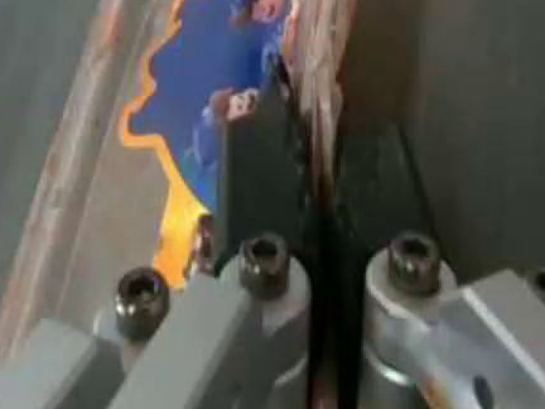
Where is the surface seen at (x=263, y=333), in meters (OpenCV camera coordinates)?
(-0.001, 0.013, 0.088)

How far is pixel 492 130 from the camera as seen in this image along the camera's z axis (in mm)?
120

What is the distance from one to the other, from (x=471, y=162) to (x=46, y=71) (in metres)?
0.233

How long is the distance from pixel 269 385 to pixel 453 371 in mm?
25

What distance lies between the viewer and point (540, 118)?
114 mm

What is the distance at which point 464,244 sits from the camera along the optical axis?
0.116m

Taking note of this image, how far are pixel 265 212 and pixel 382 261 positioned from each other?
2.0 cm

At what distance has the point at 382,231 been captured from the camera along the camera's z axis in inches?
4.02

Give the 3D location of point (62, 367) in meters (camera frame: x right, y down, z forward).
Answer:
(-0.026, 0.015, 0.076)

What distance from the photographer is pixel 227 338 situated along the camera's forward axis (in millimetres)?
77

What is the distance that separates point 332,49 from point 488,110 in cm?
3.2

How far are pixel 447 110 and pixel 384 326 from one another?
0.050 meters

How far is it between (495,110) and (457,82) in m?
0.010

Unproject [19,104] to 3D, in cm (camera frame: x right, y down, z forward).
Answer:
(-12.7, -3.8, 30.3)

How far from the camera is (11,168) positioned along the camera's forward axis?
28.1cm

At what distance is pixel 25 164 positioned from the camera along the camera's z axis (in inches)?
10.66

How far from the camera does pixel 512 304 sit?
0.261 feet

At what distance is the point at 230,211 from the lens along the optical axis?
105 millimetres
